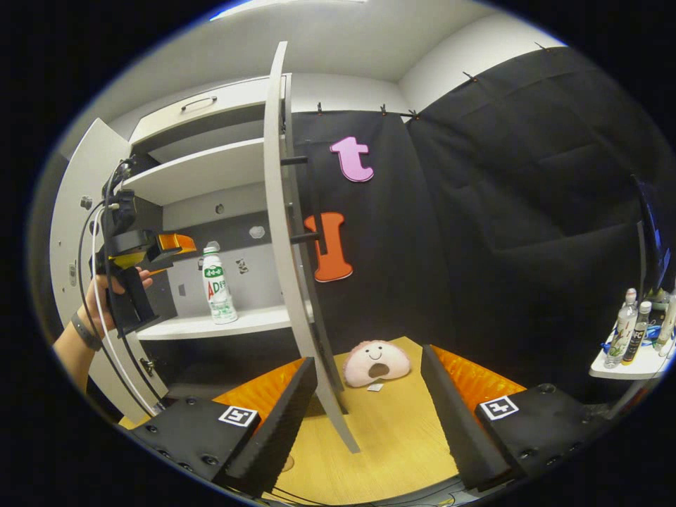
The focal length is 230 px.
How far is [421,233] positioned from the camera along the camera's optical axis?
3.268 ft

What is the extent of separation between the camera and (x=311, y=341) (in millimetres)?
189

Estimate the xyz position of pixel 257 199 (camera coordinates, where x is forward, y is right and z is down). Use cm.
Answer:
(73.7, -28.6, -21.4)

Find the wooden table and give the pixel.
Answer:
[396, 436]

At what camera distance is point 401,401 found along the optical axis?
51.5 centimetres

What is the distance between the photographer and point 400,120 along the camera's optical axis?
1046 mm

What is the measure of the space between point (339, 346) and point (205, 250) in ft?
2.382

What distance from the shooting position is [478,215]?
79.8 centimetres

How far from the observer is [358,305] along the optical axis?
93.5cm

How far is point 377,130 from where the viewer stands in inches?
40.23

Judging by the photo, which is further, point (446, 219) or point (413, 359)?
point (446, 219)

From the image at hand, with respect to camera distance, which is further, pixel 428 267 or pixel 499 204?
pixel 428 267

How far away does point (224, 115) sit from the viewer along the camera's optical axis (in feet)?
1.423

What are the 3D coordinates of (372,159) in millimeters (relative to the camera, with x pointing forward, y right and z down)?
(993, 159, -517)

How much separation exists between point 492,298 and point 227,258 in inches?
41.23

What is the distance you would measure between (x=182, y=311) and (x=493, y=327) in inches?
49.47

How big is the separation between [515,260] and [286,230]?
851 mm

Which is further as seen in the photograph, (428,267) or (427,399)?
(428,267)
